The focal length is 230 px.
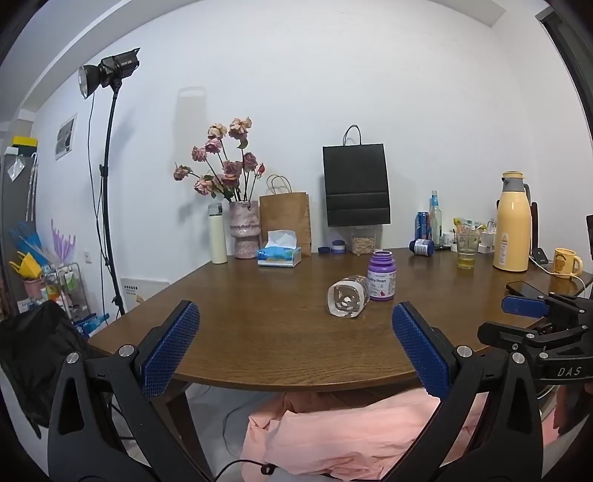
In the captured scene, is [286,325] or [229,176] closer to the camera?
[286,325]

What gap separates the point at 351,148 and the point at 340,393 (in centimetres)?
82.4

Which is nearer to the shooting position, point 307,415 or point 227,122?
point 307,415

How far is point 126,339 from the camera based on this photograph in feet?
0.97

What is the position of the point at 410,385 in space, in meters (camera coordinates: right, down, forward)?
(0.190, 0.246, 0.281)

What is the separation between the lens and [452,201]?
95.3 cm

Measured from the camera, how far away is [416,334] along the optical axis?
0.08m

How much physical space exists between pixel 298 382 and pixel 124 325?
0.36 m

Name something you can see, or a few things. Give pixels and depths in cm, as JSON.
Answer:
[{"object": "wall", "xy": [297, 74], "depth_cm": 92.7}]

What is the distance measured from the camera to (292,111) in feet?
3.14

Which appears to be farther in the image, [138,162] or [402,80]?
[138,162]

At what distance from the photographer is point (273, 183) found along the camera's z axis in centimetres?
100.7

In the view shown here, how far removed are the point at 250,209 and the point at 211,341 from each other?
2.147 ft

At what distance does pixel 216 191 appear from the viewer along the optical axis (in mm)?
886

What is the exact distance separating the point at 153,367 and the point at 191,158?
1151 mm

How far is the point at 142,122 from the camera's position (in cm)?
100.4

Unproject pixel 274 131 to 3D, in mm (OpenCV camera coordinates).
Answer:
(-97, -484, 976)

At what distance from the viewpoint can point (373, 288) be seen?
18.08 inches
